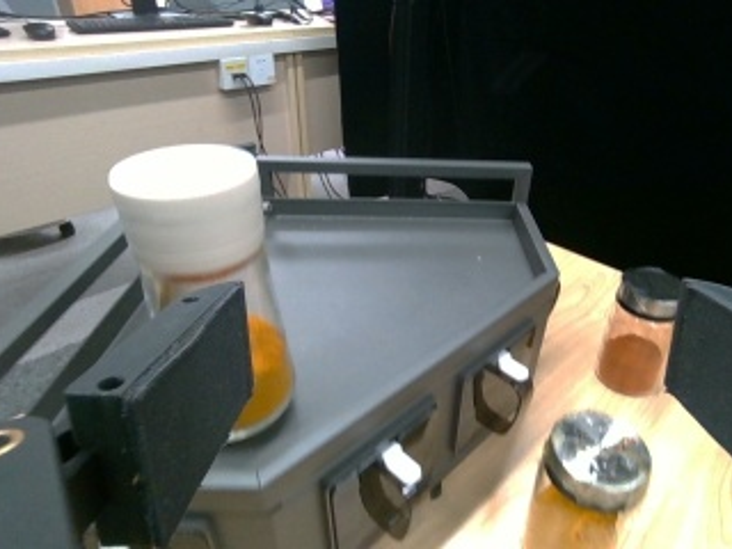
Input: Which sits closer to the camera, the white-capped jar at pixel (200, 264) or the spot at (158, 140), in this frame?
Output: white-capped jar at pixel (200, 264)
Input: The spot at (662, 435) or the spot at (19, 124): which one is farther away from the camera?
Output: spot at (19, 124)
Input: Give me the range from the camera to the spot at (165, 364). Use inches. Leave out the unit.
Output: 2.8
Input: What's the distance between the white-capped jar at pixel (200, 264) and the spot at (309, 58), in inches? Leave out the unit.
Output: 66.9
Input: please estimate depth for the spot at (309, 58)
Use inches. Leave out the unit.
Output: 67.9
Input: What's the distance to the spot at (508, 474) from the camera position, in inches? Leave out the unit.
Output: 14.7
Input: How much distance separates the camera from the spot at (179, 220), in inches? Leave out the unit.
Output: 7.4
